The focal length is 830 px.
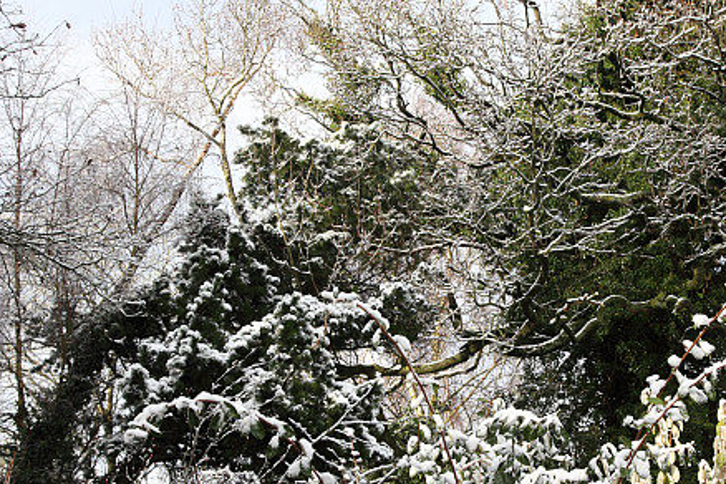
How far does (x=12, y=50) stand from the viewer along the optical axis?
544 cm

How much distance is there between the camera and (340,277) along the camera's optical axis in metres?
9.62

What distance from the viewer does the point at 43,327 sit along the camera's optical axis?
9363mm

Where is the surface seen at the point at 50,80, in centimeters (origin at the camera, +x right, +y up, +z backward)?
(-291, 152, -817)

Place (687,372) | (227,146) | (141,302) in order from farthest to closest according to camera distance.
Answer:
(227,146)
(141,302)
(687,372)

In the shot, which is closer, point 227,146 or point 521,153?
point 521,153

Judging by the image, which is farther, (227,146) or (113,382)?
(227,146)

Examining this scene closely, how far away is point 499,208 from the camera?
28.2 feet

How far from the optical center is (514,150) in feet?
26.8

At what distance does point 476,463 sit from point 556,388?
246 inches

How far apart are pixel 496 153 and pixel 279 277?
9.65ft

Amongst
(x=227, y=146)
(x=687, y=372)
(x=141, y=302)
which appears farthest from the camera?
(x=227, y=146)

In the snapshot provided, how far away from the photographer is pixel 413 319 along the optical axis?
9.08 m

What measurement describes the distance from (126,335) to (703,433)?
19.9 feet

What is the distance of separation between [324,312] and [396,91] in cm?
288

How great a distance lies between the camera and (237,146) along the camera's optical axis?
1054cm

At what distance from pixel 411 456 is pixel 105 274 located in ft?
17.7

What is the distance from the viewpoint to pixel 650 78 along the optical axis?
8362 millimetres

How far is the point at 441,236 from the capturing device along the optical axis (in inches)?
342

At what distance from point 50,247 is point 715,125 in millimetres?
6128

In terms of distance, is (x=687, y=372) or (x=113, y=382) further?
(x=113, y=382)

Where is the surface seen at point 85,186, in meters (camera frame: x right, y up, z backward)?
(-3.48, 0.70, -10.92)

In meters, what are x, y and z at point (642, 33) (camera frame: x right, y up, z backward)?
(2.91, 2.17, -8.42)
